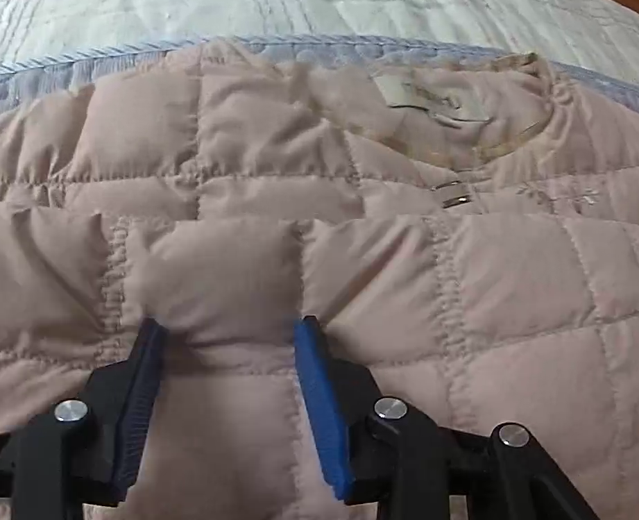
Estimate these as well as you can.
A string stretched from the point at <461, 220> to the point at <81, 199> would measure 129 millimeters.
A string stretched from the point at <177, 222> to the point at <189, 20> would measure 149 millimeters.
A string stretched from the point at <325, 64> to the point at <452, 177> would measure 89 millimeters.
